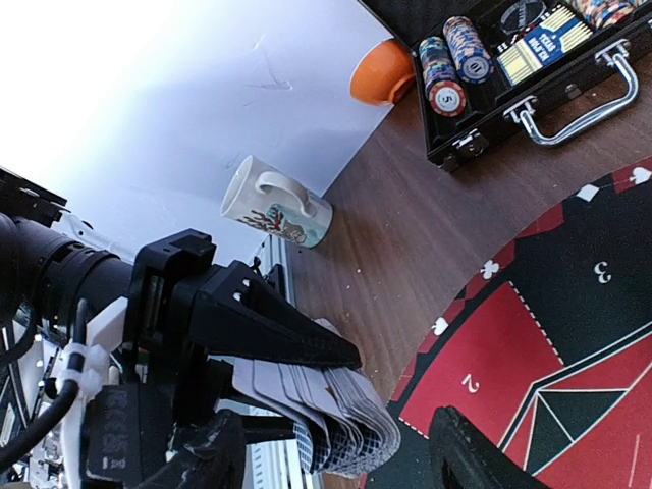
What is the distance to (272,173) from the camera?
40.0cm

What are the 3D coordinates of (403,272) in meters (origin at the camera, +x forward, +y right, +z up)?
(0.325, 0.070, -0.029)

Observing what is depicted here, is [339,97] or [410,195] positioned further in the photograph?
[339,97]

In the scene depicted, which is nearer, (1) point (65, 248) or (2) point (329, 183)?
(1) point (65, 248)

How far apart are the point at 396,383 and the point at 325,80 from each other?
438mm

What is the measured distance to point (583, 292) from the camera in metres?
0.173

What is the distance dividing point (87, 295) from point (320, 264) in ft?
1.165

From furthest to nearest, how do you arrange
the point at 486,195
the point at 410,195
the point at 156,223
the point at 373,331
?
1. the point at 156,223
2. the point at 410,195
3. the point at 373,331
4. the point at 486,195

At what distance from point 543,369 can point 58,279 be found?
0.269 meters

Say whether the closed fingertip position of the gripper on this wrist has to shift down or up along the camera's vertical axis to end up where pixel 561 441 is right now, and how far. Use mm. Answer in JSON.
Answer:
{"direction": "down", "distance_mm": 60}

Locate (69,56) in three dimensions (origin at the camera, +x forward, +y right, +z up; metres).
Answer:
(0.394, -0.423, 0.300)

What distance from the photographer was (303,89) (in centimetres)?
50.6

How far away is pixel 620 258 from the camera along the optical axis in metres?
0.158

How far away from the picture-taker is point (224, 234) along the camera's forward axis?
0.668 meters

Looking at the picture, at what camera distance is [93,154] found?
0.519 meters

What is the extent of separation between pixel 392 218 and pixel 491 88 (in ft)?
0.582

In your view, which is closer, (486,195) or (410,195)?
(486,195)

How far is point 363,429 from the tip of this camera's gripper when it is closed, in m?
0.039

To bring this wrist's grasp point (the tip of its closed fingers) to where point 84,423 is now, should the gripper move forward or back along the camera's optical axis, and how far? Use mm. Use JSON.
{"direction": "back", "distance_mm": 27}

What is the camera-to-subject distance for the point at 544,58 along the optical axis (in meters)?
0.229

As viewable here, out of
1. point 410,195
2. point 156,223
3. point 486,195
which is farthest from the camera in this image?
point 156,223

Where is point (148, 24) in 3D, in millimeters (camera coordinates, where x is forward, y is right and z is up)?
(401, -275, 326)

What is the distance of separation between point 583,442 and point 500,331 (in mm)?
97

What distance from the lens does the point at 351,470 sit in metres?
0.127

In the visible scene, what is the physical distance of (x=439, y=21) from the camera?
37.3 centimetres

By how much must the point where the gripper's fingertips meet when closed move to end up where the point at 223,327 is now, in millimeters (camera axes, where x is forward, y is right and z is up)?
(32, -42, 22)

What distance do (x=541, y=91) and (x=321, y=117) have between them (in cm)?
37.3
